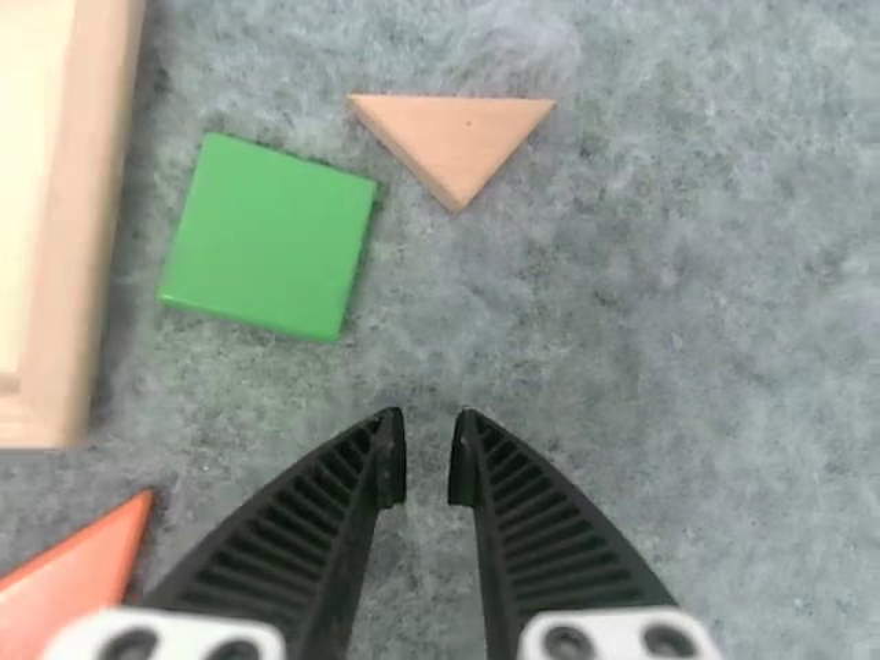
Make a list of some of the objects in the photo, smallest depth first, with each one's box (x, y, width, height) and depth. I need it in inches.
- orange triangle block: [0, 491, 151, 169]; 4.3 in
- wooden tray: [0, 0, 144, 447]; 4.6 in
- green square block: [158, 133, 219, 208]; 4.7 in
- wooden triangle block: [349, 95, 205, 117]; 5.2 in

